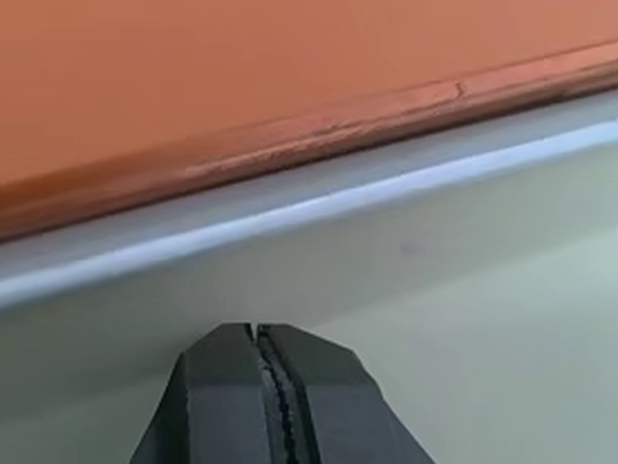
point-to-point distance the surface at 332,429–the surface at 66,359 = 35 millimeters
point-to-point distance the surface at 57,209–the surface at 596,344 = 75 millimeters
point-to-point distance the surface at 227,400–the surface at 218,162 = 24 millimeters
